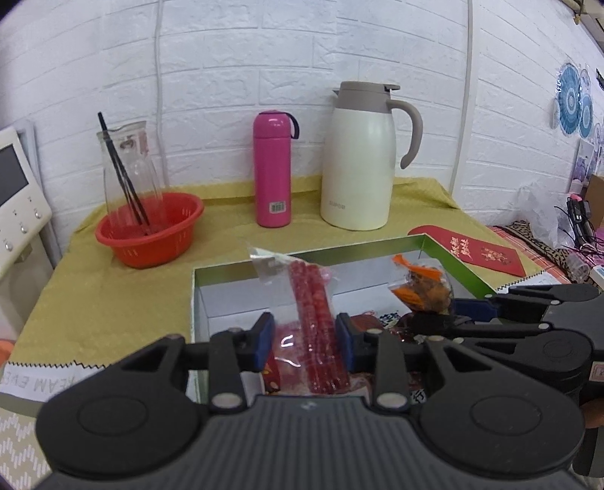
point-to-point distance the pink flask at 271,124–the orange basket at 141,252 ... 27.7 cm
the orange basket at 141,252 z-depth ... 34.3 cm
the pink flask at 271,124 aperture needed ... 6.1 cm
